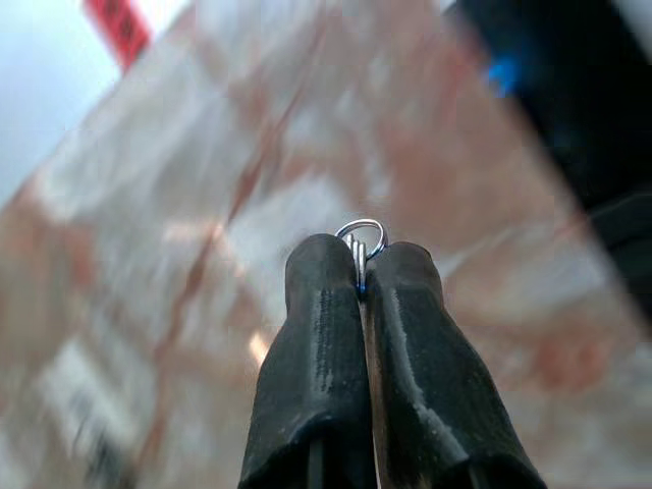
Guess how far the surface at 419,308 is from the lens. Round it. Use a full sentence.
The distance from the camera to the surface at 419,308 is 3in.
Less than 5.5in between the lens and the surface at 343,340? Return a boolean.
true
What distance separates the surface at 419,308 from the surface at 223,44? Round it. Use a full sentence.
Measured point to point, the surface at 419,308 and the surface at 223,44 are 11in apart.
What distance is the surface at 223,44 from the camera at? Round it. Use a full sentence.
The camera's distance to the surface at 223,44 comes out to 11in.
